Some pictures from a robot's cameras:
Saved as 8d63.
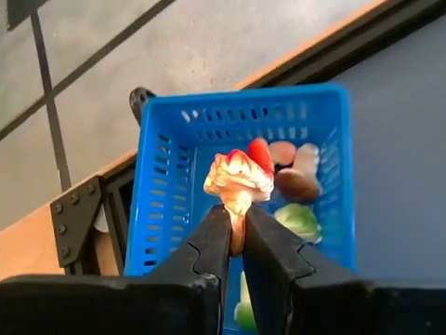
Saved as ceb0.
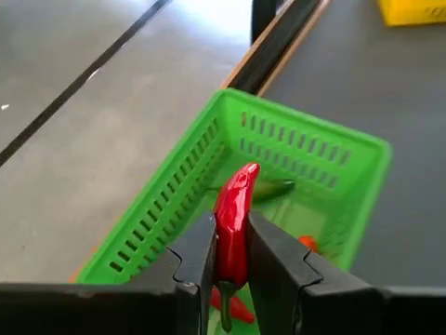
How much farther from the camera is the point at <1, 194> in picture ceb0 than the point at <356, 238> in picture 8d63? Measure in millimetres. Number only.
1096

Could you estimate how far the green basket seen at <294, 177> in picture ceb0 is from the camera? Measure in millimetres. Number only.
223

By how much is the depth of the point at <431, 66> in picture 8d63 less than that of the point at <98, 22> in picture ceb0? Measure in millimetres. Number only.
1770

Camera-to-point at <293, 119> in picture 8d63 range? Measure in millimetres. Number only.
178

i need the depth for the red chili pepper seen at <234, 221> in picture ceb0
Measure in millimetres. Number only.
97

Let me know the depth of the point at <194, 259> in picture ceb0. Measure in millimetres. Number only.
67

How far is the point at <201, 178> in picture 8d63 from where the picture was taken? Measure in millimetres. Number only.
219

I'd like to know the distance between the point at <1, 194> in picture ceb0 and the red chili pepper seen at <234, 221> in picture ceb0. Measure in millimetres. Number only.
1551

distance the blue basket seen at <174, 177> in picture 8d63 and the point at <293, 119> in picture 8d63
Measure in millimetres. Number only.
84

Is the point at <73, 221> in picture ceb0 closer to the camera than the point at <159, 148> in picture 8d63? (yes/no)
no

